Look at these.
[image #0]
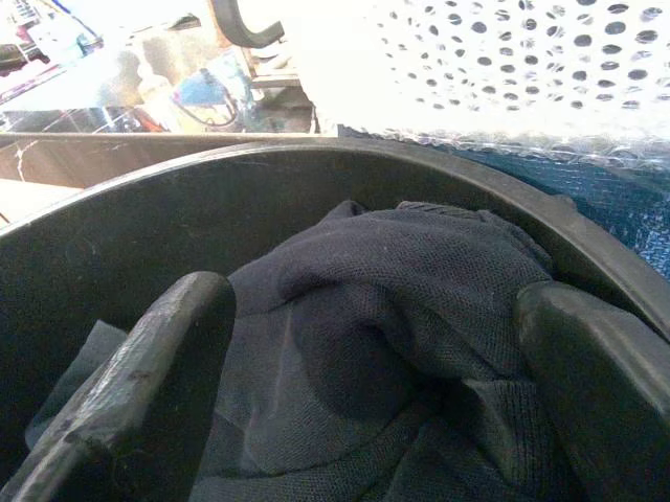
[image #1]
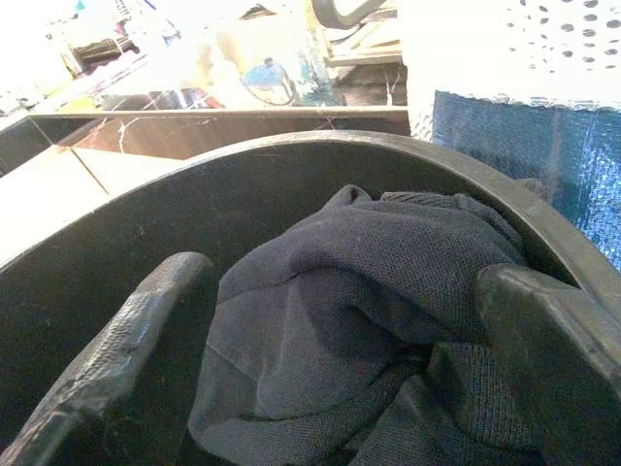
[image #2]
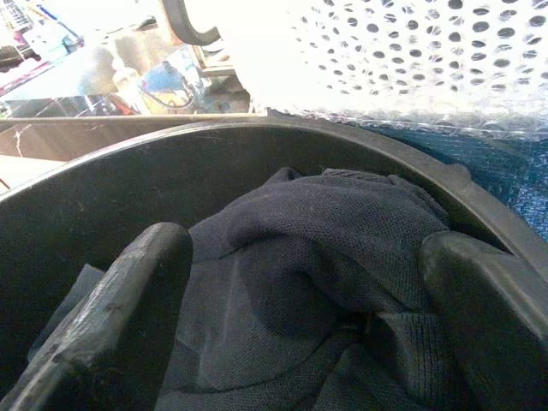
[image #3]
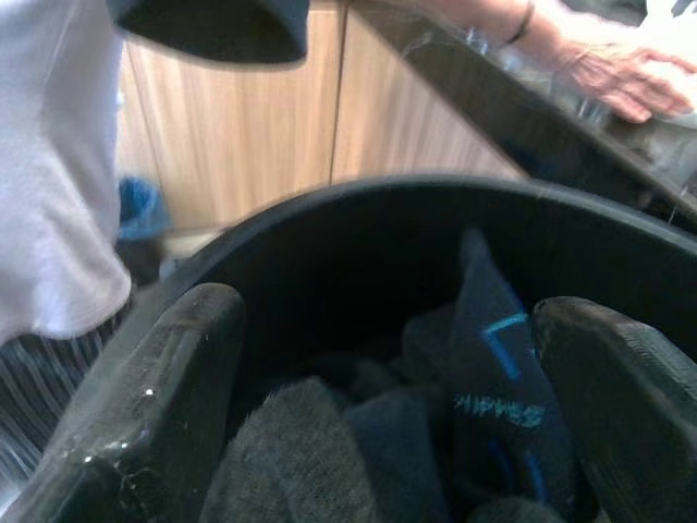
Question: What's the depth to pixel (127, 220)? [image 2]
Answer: approx. 249 millimetres

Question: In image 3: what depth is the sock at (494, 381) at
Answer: approx. 170 millimetres

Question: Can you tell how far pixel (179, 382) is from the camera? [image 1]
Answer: approx. 74 millimetres

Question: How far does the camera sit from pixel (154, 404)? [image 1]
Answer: approx. 65 millimetres

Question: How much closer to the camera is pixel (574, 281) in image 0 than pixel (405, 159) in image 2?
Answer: 36 millimetres

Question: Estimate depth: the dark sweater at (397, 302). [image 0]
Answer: approx. 111 millimetres

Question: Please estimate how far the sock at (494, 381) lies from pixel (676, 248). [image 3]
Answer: approx. 142 millimetres

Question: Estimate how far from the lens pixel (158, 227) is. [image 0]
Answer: approx. 217 millimetres

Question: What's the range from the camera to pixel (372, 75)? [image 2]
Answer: approx. 158 millimetres

